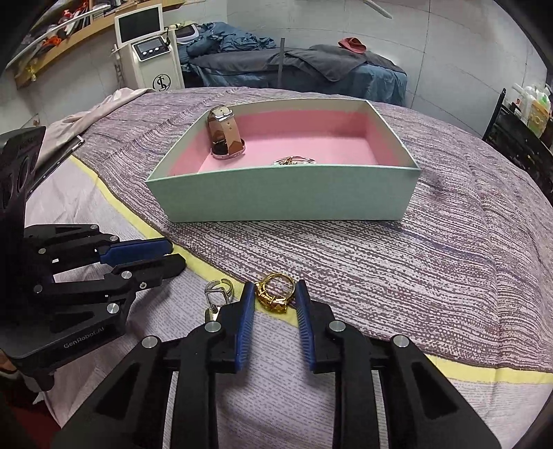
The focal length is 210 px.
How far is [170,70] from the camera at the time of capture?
3.196ft

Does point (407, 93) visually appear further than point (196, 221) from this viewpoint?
Yes

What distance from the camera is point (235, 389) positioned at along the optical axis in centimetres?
8.7

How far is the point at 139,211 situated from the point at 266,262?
0.15m

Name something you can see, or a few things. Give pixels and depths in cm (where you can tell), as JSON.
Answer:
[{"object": "purple striped bedspread", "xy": [432, 258], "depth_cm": 12.4}, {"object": "mint box", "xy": [276, 197], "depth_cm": 14.2}, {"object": "pearl bracelet", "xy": [293, 161]}, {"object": "screen", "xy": [148, 45]}, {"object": "silver ring", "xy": [217, 288]}, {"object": "gold ring", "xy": [272, 293]}]

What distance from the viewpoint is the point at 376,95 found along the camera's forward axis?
66.2 cm

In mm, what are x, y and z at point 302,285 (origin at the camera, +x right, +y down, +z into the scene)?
(14, 29, 114)

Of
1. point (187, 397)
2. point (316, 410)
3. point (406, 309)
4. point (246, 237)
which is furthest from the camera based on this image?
point (246, 237)

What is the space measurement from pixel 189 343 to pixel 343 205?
0.12 metres

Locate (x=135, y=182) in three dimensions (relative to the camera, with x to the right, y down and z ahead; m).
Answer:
(-0.172, -0.061, 0.212)

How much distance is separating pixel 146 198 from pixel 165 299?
0.13 metres

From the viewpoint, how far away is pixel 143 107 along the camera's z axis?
0.41 metres

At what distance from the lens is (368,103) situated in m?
0.19

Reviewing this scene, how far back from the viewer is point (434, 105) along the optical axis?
79.3cm

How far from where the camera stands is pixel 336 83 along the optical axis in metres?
0.64

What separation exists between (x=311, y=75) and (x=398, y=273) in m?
0.82

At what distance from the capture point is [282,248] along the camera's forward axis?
145 mm
